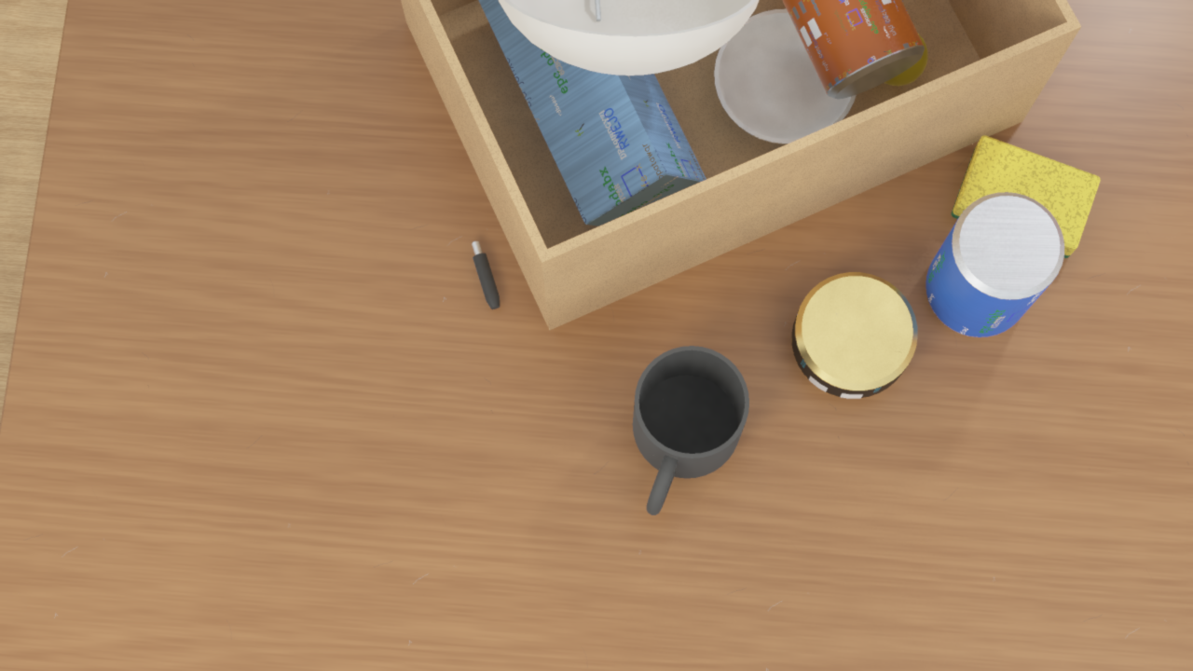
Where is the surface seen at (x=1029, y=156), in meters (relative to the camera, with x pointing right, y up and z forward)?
(0.309, 0.128, 1.303)

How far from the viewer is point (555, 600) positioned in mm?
1253

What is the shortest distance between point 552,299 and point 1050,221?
334 millimetres

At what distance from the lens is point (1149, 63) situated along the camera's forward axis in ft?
4.425

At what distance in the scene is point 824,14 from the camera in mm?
1248

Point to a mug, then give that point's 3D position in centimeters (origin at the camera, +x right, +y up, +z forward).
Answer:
(688, 416), at (6.4, -5.7, 128.1)

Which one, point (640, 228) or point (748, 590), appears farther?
point (748, 590)

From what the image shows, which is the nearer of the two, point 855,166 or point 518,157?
point 855,166

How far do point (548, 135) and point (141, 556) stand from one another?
0.405m

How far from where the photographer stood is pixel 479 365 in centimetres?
129.4

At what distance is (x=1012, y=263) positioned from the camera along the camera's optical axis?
1.197 meters

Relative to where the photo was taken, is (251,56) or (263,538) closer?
(263,538)

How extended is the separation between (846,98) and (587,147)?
20.3 cm

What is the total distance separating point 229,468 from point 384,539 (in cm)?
12.0

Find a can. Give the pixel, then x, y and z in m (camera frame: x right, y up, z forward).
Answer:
(994,264), at (0.261, 0.047, 1.197)

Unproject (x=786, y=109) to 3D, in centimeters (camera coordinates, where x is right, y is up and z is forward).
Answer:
(13.9, 16.5, 133.3)

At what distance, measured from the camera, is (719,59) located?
1319mm

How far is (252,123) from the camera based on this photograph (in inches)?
52.74

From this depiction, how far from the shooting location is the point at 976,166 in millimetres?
1302
